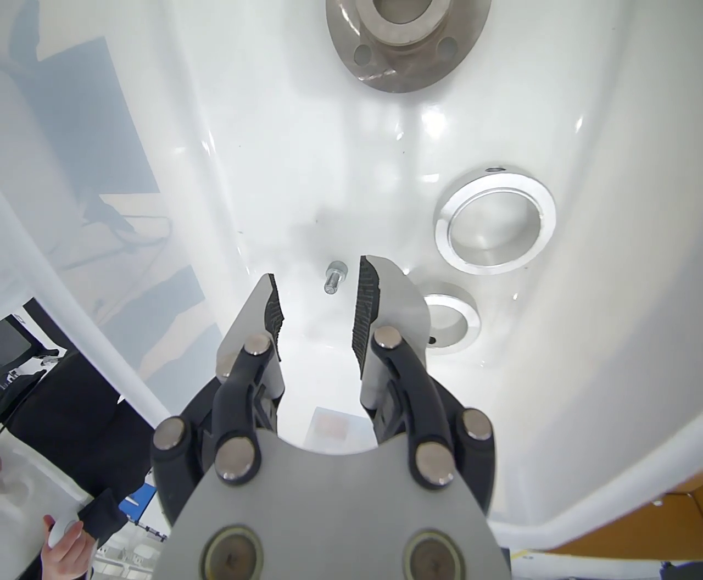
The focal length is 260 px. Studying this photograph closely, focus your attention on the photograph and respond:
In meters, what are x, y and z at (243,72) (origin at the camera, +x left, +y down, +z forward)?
(0.043, -0.091, 0.112)

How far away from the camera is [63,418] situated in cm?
55.0

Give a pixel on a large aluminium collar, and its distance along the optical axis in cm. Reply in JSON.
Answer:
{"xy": [494, 218], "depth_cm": 12.2}

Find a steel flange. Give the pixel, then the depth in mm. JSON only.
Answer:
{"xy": [405, 44], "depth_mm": 76}

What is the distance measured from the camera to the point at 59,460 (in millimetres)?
517

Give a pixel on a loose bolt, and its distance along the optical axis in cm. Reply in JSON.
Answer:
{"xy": [335, 277], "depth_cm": 15.6}

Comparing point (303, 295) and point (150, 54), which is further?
point (303, 295)

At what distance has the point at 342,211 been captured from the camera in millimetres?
141

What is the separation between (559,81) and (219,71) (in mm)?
139

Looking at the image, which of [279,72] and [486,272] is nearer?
[279,72]

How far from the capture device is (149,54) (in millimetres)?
114

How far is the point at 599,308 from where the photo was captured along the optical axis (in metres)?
0.136

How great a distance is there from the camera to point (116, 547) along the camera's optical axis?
12.310ft

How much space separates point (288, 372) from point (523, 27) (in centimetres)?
27.3

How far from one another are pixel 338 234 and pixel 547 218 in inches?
3.94

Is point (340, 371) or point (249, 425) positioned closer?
point (249, 425)

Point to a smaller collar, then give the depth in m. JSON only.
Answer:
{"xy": [453, 320], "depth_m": 0.164}

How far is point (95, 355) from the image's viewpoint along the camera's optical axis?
99 mm

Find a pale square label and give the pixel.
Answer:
(329,427)

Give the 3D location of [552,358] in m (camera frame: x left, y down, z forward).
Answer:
(-0.139, 0.052, 0.165)

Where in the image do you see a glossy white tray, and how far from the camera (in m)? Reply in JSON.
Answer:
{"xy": [605, 274], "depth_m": 0.125}

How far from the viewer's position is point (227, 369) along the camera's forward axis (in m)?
0.080

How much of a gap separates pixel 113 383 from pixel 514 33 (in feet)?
0.671
